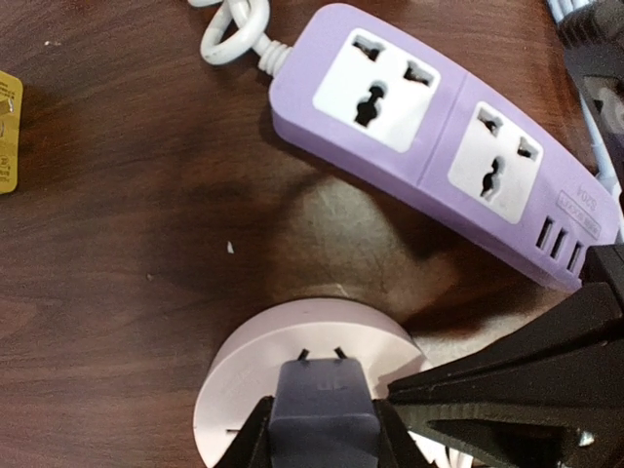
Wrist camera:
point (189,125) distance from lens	12.2 centimeters
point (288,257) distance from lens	13.0 centimeters
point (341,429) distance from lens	7.1 centimeters
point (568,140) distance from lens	13.5 centimeters
